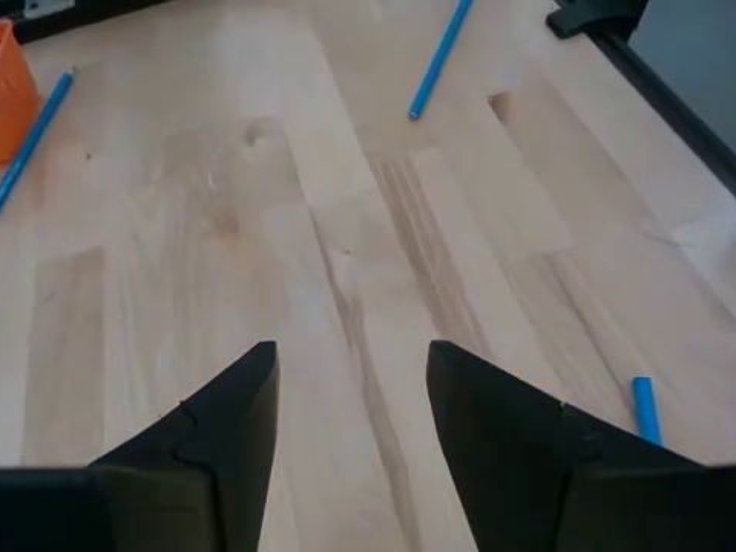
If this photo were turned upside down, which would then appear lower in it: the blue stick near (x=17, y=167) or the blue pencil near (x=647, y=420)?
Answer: the blue stick
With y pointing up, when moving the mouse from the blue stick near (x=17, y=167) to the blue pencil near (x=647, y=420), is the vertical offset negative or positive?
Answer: negative
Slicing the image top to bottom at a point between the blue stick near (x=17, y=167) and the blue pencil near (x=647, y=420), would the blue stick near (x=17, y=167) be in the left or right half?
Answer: left
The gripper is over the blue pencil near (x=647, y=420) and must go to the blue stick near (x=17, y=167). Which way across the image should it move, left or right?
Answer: left
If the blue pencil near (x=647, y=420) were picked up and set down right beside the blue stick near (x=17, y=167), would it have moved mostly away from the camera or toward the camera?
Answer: away from the camera
